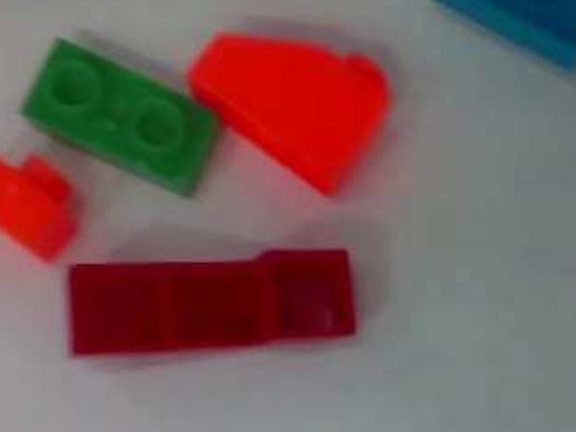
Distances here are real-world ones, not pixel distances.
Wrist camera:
the spot at <432, 146> ↔ the spot at <132, 106> distance: 5.6 cm
viewer distance to the spot at <132, 106>: 20.2 cm
direct distance the spot at <493, 99>–the spot at <90, 126>: 7.5 cm
